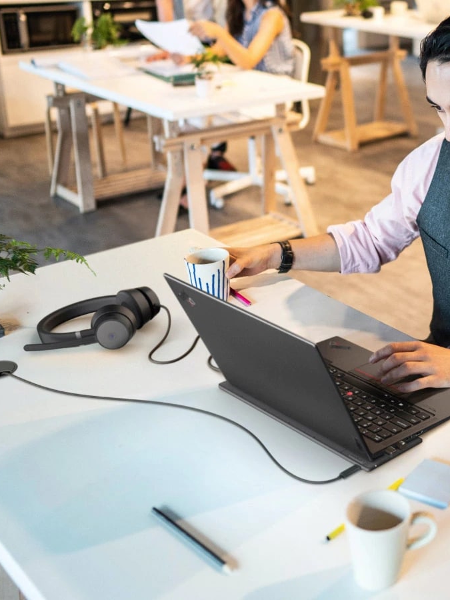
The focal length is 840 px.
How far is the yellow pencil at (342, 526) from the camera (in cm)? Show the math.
Opposite edges: (325, 539), (405, 479)
True size across the line of sight: about 12.5 cm
Apparent size = sqrt((405 - 325)^2 + (539 - 479)^2) = 100 px
Depth = focal length * true size / apparent size = 840 * 12.5 / 100 = 105.0 cm
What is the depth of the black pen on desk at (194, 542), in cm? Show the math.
Opposite edges: (154, 506), (232, 570)
True size across the line of sight: about 12.4 cm
Apparent size = sqrt((232 - 154)^2 + (570 - 506)^2) = 101 px
Depth = focal length * true size / apparent size = 840 * 12.4 / 101 = 103.1 cm
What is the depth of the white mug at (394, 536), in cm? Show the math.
Opposite edges: (382, 489), (382, 590)
True size across the line of sight: about 11.3 cm
Apparent size = 590 - 489 = 101 px
Depth = focal length * true size / apparent size = 840 * 11.3 / 101 = 94.0 cm
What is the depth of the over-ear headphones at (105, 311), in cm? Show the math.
Opposite edges: (25, 345), (160, 310)
True size across the line of sight: about 24.8 cm
Apparent size = sqrt((160 - 25)^2 + (345 - 310)^2) = 139 px
Depth = focal length * true size / apparent size = 840 * 24.8 / 139 = 149.9 cm
